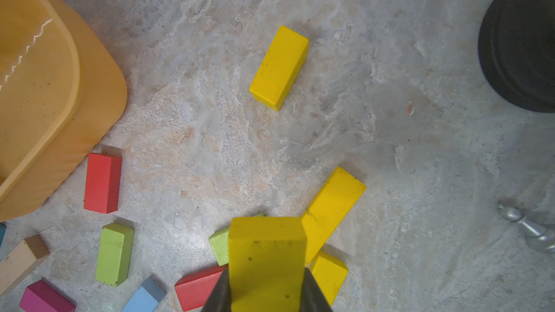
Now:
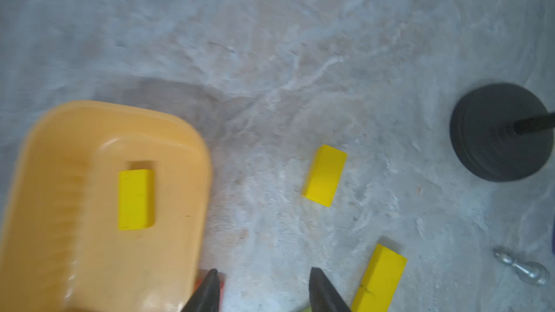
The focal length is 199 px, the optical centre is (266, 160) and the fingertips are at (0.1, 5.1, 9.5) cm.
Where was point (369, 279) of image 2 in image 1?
[314, 201]
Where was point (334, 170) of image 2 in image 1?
[287, 59]
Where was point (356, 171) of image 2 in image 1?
[328, 75]
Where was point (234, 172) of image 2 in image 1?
[185, 64]
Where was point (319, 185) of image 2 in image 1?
[266, 77]
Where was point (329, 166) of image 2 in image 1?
[282, 53]
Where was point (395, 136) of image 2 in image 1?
[391, 33]
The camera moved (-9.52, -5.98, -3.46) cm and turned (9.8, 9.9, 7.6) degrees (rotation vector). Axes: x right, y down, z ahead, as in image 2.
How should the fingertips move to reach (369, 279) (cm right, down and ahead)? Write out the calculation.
Same point in image 1: (314, 201)
Lens distortion: small
Without the rotation = (314, 201) rotated by (-9.8, -9.9, -7.6) degrees = (288, 232)
Shift in x = 288 - 369 = -81 px
Pixels from centre = 288 - 266 = 22 px
Depth = (focal length * move right - pixels from centre * move ahead) / shift = (199 * (-9.52) - 22 * (-3.46)) / (-81) = (-1894.48 - (-76.12)) / (-81) = -1818.36 / (-81) = 22.4 cm
Right of the camera ~ 11.7 cm
Down from the camera ~ 12.6 cm
From the fingertips = (right, down, depth) - fingertips = (11.7, 12.6, 22.4) - (0.1, 5.1, 9.5) = (11.6, 7.5, 12.9) cm
Between the fingers? no
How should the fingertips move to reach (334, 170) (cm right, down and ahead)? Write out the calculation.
Same point in image 1: (287, 59)
Lens distortion: small
Without the rotation = (287, 59) rotated by (-9.8, -9.9, -7.6) degrees = (242, 99)
Shift in x = 242 - 334 = -92 px
Pixels from centre = 242 - 266 = -24 px
Depth = (focal length * move right - pixels from centre * move ahead) / shift = (199 * (-9.52) - (-24) * (-3.46)) / (-92) = (-1894.48 - 83.04) / (-92) = -1977.52 / (-92) = 21.5 cm
Right of the camera = (x - centre x) * depth / focal length = (334 - 266) * 21.5 / 199 = 7.3 cm
Down from the camera = (y - centre y) * depth / focal length = (170 - 160) * 21.5 / 199 = 1.1 cm
From the fingertips = (right, down, depth) - fingertips = (7.3, 1.1, 21.5) - (0.1, 5.1, 9.5) = (7.2, -4.0, 12.0) cm
Between the fingers? no
